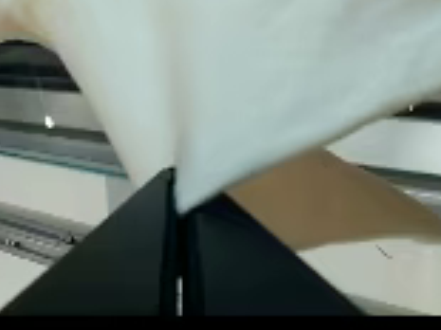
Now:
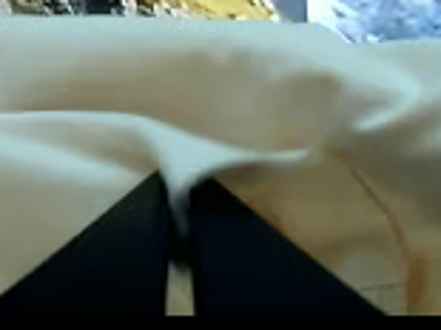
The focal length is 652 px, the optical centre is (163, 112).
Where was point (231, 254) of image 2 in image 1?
on the gripper
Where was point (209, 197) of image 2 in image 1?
on the gripper
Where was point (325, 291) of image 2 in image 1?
on the gripper
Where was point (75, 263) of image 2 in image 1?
on the gripper
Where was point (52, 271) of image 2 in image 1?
on the gripper
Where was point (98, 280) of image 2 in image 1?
on the gripper
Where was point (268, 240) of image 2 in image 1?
on the gripper
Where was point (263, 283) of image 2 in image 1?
on the gripper
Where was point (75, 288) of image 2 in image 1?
on the gripper
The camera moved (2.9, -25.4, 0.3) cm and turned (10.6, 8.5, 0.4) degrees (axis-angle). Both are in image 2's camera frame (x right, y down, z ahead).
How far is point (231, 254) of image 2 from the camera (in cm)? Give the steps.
Match in image 1: it moves with the camera, so can't triangulate
Depth: about 11.7 cm
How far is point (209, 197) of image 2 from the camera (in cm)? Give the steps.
Match in image 1: it moves with the camera, so can't triangulate
Depth: about 14.2 cm
